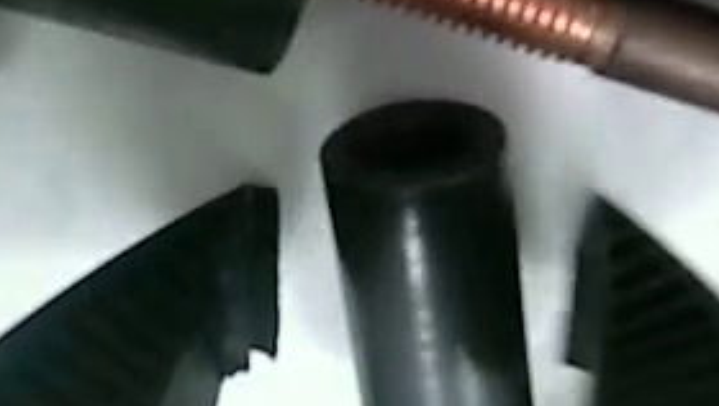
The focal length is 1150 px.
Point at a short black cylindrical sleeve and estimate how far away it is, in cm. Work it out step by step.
Pixel: (427, 335)
Endpoints: (344, 302), (520, 279)
Span in the image = sqrt((520 - 344)^2 + (302 - 279)^2) = 177 px
Real span: about 1.7 cm
Distance = focal length * real span / span in the image = 1150 * 1.7 / 177 = 11.0 cm
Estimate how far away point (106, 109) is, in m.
0.114
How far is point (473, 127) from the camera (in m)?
0.111
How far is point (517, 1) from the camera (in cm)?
10.3
